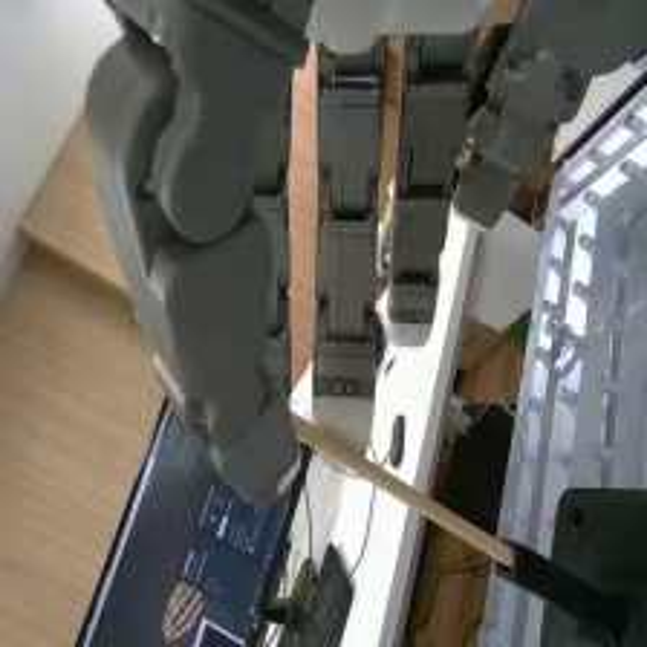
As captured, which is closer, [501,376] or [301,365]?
[501,376]

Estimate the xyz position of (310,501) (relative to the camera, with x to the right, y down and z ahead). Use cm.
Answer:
(-4.5, 35.2, 102.9)

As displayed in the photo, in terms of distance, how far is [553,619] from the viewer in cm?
16.5

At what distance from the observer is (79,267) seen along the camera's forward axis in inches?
93.31

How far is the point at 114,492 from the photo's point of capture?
2.256m

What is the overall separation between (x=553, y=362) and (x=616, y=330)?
35 mm

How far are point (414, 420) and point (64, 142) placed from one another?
2.777m

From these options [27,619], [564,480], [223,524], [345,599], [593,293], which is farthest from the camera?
[27,619]

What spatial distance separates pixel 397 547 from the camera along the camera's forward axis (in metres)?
0.493

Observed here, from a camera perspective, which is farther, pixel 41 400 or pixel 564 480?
pixel 41 400

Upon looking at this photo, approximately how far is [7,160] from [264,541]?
2313mm

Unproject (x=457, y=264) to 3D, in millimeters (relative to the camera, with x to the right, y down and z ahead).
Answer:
(201, -67, 610)

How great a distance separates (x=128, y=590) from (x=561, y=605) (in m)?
0.853

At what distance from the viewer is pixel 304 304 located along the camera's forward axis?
8.232 ft

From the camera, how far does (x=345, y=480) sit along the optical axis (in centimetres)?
81.9

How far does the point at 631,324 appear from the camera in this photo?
0.202 meters

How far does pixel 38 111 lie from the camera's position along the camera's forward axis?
223.1 centimetres
